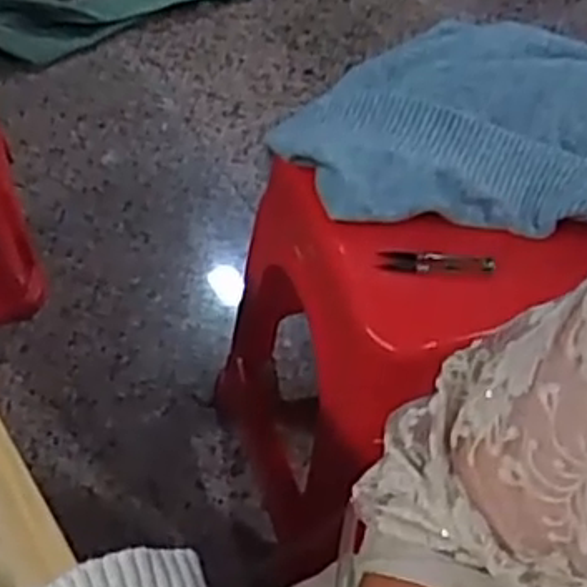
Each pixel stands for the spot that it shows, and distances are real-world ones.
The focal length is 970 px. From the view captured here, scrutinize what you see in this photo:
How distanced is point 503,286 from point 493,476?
20.75 inches

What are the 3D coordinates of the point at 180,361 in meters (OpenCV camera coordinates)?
(-0.162, 0.098, 1.385)

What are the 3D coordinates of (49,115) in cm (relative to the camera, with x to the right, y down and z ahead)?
(-43.0, -31.3, 169.3)

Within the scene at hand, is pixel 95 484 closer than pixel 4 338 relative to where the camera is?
Yes

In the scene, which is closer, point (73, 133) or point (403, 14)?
point (73, 133)

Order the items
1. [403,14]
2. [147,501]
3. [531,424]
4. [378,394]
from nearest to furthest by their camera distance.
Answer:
[531,424]
[378,394]
[147,501]
[403,14]

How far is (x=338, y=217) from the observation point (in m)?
0.878

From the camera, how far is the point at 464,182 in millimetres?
877

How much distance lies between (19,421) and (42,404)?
0.124 feet

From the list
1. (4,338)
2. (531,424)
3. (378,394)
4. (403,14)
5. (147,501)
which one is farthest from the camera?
(403,14)

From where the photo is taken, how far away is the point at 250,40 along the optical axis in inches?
72.97

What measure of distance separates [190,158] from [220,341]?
0.396 meters

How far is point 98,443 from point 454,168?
0.649m

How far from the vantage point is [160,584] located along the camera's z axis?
419 mm

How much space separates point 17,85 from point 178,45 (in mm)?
313

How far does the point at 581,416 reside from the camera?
296 millimetres

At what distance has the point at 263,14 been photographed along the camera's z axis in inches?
74.98

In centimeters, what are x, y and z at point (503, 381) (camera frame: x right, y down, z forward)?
(7.5, 3.1, 34.5)

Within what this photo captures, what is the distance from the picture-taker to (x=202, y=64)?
1800 millimetres

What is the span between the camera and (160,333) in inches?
55.54

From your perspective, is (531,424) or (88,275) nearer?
(531,424)

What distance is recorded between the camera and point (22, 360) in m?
1.356

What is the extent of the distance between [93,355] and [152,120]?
515 millimetres
